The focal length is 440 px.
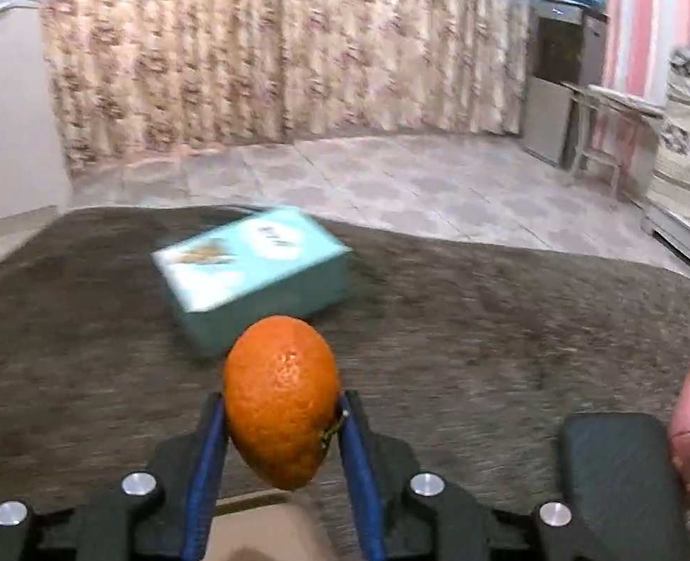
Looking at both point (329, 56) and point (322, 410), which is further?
point (329, 56)

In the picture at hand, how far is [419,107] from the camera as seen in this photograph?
2.45m

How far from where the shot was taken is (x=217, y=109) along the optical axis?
2045mm

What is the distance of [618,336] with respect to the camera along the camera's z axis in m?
0.29

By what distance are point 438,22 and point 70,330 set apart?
100.34 inches

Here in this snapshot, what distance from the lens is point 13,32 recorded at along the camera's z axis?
994mm

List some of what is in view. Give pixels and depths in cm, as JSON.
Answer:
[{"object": "shaggy grey carpet", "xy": [491, 362], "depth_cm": 27.7}, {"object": "mandarin", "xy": [282, 400], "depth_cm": 10.3}, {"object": "printed cardboard box", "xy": [253, 274], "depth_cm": 26.5}]

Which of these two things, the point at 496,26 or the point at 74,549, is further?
the point at 496,26

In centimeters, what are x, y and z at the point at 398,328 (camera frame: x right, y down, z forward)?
(3.7, 3.2, 29.8)

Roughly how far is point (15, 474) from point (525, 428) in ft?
0.98

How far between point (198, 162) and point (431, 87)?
1.42m

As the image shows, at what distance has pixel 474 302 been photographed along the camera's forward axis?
31.7 centimetres

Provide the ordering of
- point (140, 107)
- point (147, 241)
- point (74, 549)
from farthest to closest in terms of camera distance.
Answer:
1. point (140, 107)
2. point (147, 241)
3. point (74, 549)

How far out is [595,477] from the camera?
7.46 inches

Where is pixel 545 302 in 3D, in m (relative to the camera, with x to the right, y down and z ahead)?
(0.160, 0.016, 0.319)

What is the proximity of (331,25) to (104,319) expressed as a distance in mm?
2203

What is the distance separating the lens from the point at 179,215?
1.327 ft

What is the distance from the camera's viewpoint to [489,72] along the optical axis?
240.7 cm
